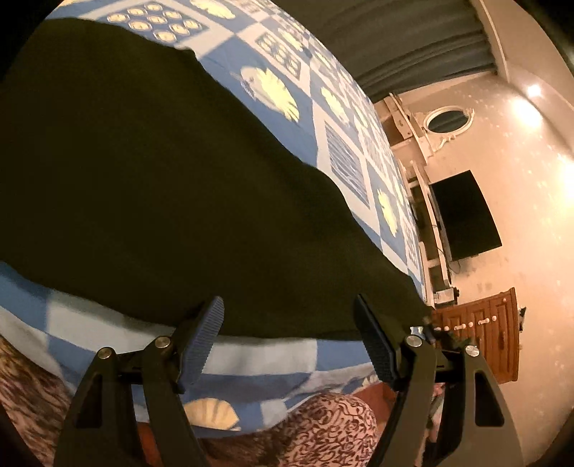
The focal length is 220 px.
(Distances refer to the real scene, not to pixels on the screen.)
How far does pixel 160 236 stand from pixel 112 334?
0.068 m

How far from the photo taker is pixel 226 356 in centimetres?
13.8

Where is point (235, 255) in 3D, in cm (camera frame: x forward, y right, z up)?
(15.8, -3.8, -1.0)

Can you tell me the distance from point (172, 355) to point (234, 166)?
15.3cm

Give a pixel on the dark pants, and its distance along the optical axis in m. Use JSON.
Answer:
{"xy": [172, 201], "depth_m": 0.130}

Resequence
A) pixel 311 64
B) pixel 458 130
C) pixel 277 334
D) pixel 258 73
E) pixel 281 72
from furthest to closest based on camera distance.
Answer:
pixel 458 130
pixel 311 64
pixel 281 72
pixel 258 73
pixel 277 334

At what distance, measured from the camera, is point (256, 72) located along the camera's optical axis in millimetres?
278

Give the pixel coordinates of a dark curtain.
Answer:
(394, 40)

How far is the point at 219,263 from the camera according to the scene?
0.485 ft

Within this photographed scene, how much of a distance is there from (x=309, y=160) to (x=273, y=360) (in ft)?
0.852

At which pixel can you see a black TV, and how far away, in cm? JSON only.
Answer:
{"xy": [462, 216], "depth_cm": 148.3}

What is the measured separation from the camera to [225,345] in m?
0.140

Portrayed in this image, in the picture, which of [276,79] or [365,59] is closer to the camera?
[276,79]

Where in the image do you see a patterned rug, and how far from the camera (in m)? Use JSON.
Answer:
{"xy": [315, 428], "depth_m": 0.191}

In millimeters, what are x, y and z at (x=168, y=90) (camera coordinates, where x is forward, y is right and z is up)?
(140, -105, 133)

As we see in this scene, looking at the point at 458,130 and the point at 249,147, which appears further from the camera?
the point at 458,130

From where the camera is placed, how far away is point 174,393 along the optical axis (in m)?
0.048

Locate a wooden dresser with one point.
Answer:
[484, 334]

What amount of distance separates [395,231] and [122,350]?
624 mm

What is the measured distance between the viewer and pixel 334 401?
0.226 m

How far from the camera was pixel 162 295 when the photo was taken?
4.40 inches

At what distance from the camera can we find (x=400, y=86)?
2.249 meters
